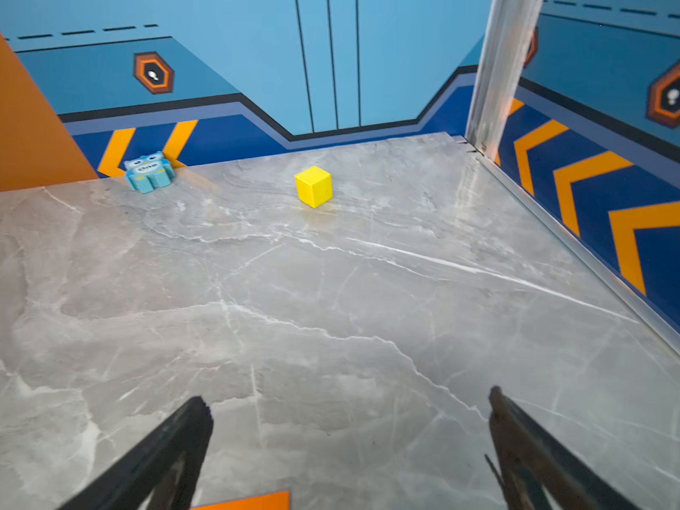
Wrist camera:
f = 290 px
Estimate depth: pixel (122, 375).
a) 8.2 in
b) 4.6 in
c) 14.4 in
a) 8.2 in
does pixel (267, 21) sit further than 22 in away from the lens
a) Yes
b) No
b) No
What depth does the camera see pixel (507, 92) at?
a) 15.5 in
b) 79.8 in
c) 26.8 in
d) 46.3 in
a) 15.5 in
